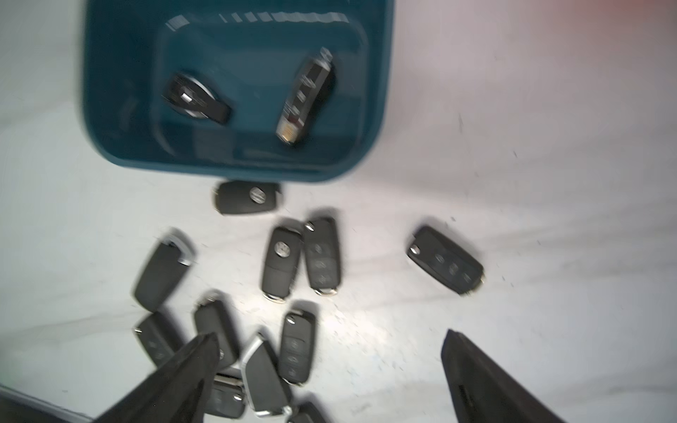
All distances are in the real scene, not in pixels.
1. how far the point at (291, 304) from the point at (410, 78)
No need to be exact. Answer in a sentence.
The point at (410, 78) lies at a distance from the point at (291, 304) of about 0.24 meters.
2. What's the distance to the point at (424, 95) from the camera position? No need to be exact. Answer in a sentence.
The depth at the point at (424, 95) is 0.22 meters.
3. Is the point at (590, 343) nearer to the camera than the point at (161, 190), or the other way round? Answer in a sentence.
The point at (161, 190) and the point at (590, 343) differ in depth, and the closer of them is the point at (590, 343).
4. Estimate how far from the lens the point at (607, 357) is. No need to be exact. Answer in a sentence.
From the lens, the point at (607, 357) is about 0.20 meters away.
5. Roughly how far is the point at (161, 190) from the point at (607, 357) in the actual scene? No need to be exact. Answer in a sentence.
From the point at (161, 190) to the point at (607, 357) it is 0.45 meters.
6. What's the range from the camera to the point at (410, 78)? No need to be exact. Answer in a sentence.
From the lens, the point at (410, 78) is about 0.22 meters away.
